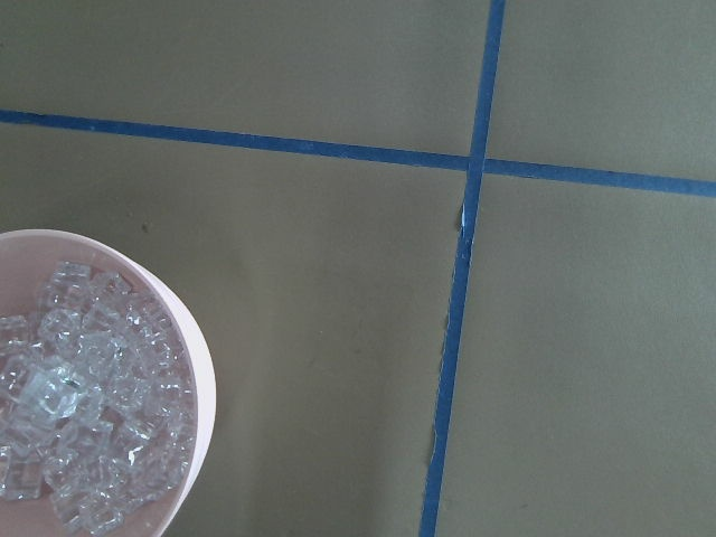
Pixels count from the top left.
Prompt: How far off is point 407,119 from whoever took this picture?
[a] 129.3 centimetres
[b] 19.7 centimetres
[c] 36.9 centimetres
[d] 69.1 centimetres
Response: [c] 36.9 centimetres

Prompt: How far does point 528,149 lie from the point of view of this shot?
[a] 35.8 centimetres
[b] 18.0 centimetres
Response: [a] 35.8 centimetres

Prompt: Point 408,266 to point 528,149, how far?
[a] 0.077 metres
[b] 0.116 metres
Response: [b] 0.116 metres

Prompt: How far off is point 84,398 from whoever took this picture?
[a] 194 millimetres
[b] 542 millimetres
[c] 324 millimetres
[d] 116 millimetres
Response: [c] 324 millimetres

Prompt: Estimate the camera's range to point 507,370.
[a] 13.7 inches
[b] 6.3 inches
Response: [a] 13.7 inches

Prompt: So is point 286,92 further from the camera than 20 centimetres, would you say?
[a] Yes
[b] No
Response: [a] Yes

